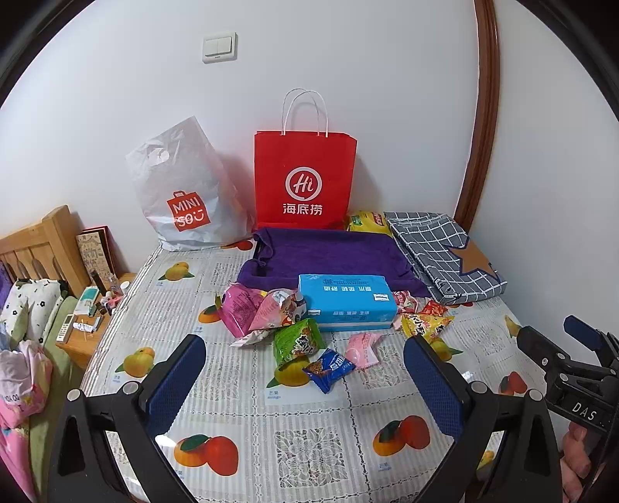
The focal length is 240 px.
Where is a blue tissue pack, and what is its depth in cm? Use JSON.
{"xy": [342, 303], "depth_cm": 35.4}
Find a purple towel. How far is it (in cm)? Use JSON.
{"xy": [284, 254], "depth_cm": 55.2}
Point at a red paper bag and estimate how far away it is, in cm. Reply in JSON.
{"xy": [304, 170], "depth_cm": 51.0}
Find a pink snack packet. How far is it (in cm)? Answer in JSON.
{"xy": [359, 353], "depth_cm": 31.7}
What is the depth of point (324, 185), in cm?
53.3
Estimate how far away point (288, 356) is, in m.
0.31
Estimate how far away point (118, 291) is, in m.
0.61
